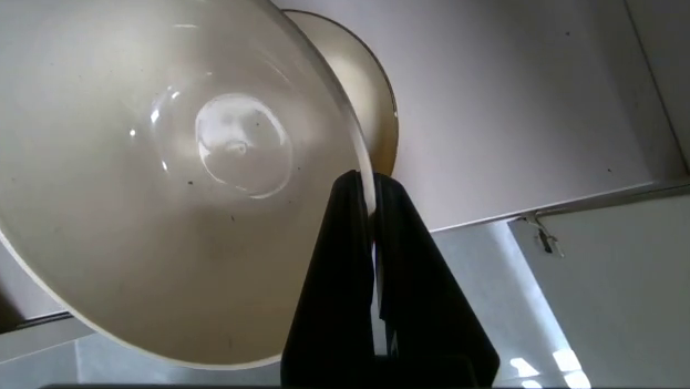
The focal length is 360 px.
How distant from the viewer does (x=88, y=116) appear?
0.541 ft

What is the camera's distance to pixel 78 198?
0.17 metres

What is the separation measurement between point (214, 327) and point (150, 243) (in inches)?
2.15

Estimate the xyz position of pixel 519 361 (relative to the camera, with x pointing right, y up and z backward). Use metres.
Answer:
(0.266, -0.255, -0.553)

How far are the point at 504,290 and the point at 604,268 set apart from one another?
338mm

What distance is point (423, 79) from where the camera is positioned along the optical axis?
0.19 metres

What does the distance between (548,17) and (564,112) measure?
0.161 ft

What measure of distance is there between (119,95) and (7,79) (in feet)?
0.13

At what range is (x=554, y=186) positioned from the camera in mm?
177

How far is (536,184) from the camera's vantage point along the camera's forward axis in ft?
0.59

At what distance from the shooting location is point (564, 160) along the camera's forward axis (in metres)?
0.18

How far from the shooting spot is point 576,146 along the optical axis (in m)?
0.17

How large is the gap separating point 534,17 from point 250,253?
18.6 centimetres

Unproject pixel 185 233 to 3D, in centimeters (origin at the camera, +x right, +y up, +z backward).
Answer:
(-8.2, -2.0, -18.6)

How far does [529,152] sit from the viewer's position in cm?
18.0

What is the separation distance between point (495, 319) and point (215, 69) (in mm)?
554

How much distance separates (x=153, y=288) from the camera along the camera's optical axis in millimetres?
169

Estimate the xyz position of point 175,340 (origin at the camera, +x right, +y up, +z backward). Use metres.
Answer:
(-0.073, -0.063, -0.156)
